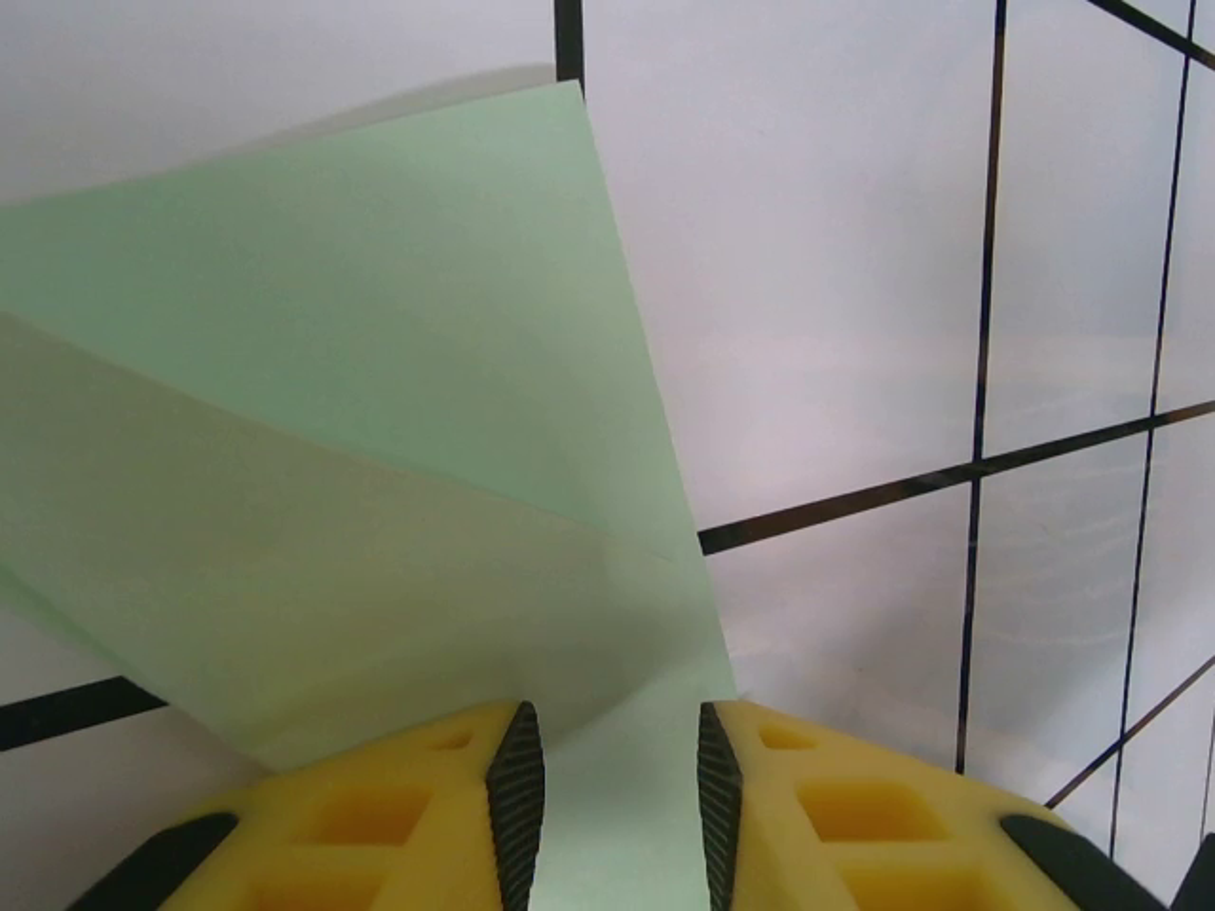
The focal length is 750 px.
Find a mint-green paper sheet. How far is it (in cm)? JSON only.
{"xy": [338, 475], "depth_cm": 7.8}
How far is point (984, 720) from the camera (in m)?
0.174
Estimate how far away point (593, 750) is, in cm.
10.2
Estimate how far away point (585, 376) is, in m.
0.095
